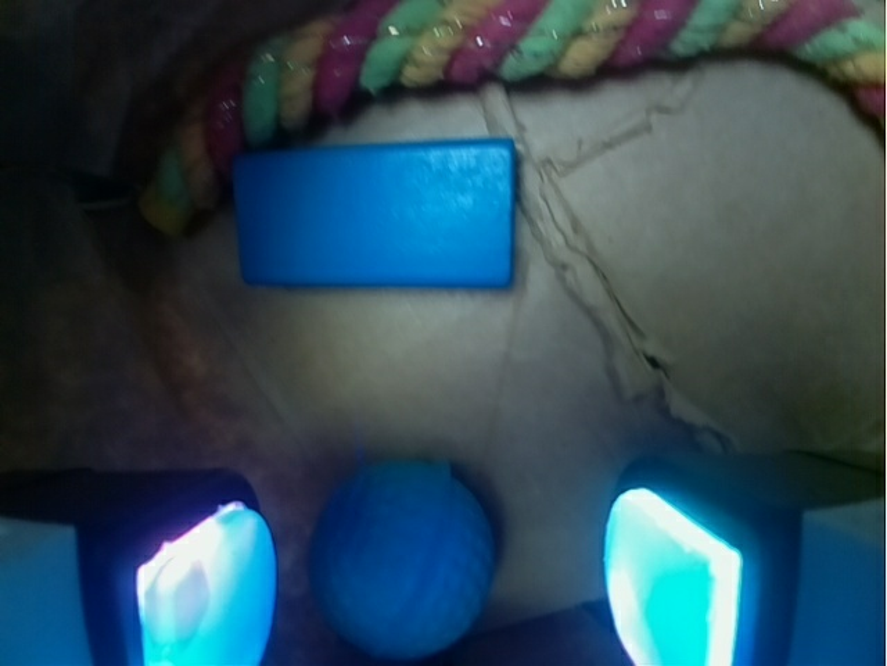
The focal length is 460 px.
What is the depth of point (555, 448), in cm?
11.2
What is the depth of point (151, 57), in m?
0.098
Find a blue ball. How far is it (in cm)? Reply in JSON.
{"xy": [402, 544], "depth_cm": 9.1}
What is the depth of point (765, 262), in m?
0.098
